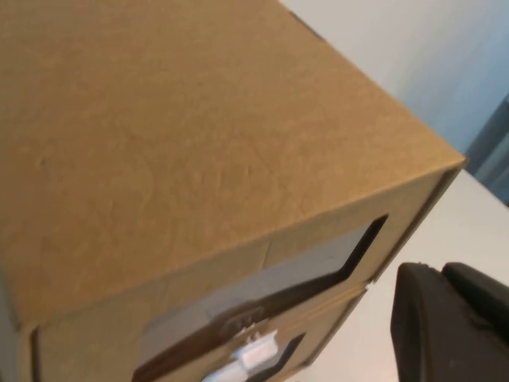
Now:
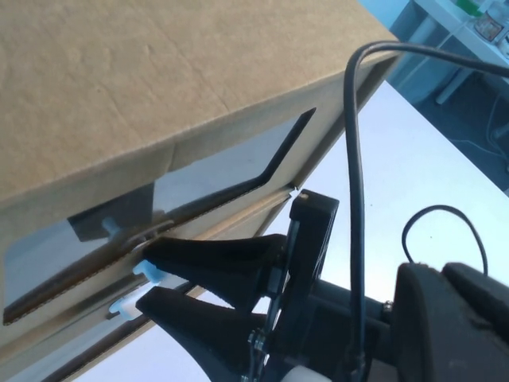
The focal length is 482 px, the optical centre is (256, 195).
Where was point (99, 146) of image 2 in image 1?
[210, 242]
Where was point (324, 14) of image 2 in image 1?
[389, 136]
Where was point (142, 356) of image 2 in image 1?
out of view
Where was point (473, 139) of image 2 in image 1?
out of view
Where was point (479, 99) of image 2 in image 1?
out of view
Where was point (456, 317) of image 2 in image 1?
on the gripper
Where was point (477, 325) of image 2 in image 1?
on the gripper
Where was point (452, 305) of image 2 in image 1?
on the gripper
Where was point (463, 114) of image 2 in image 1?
out of view
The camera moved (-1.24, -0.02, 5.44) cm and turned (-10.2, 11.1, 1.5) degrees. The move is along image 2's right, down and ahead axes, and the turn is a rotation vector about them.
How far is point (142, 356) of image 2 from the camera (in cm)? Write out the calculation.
Match in image 1: out of view, so can't triangulate
Depth ≈ 40.9 cm
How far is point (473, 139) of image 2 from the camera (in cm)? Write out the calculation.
Match in image 1: out of view, so can't triangulate
Depth ≈ 245.3 cm
